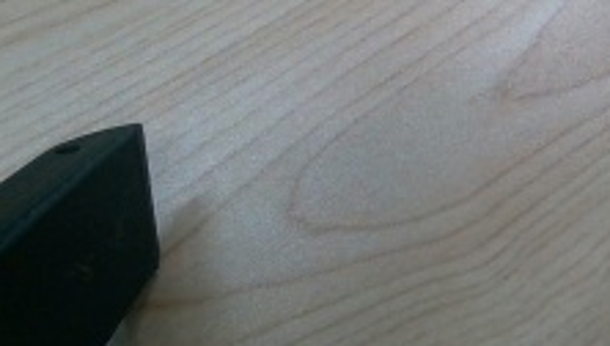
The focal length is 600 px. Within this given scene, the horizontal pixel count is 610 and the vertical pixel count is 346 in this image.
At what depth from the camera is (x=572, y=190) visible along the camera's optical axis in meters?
0.097

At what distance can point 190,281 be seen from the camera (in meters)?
0.101

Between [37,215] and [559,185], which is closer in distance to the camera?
[37,215]

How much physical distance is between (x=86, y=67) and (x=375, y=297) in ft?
0.227

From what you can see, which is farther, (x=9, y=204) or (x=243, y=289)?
(x=243, y=289)

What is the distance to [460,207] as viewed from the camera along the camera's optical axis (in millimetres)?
99

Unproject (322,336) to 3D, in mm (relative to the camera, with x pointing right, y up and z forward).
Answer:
(3, -25, 95)

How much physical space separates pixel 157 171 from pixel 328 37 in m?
0.040

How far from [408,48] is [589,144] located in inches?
1.48

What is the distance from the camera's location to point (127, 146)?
0.082 meters

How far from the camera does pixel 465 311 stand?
9.3 centimetres

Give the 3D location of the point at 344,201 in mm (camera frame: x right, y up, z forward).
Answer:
(7, -5, 102)

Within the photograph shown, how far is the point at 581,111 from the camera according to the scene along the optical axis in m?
0.102

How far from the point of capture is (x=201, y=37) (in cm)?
11.7

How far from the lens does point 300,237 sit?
101 millimetres

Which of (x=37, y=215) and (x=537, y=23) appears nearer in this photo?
(x=37, y=215)

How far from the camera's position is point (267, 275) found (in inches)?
3.91

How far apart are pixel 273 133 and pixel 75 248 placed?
0.043 m

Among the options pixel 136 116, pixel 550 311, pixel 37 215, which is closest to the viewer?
pixel 37 215

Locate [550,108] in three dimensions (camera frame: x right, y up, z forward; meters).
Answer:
(0.045, 0.012, 0.103)

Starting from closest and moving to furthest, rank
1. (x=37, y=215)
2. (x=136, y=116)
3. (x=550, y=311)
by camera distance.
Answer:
(x=37, y=215)
(x=550, y=311)
(x=136, y=116)

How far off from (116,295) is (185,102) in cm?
4.2
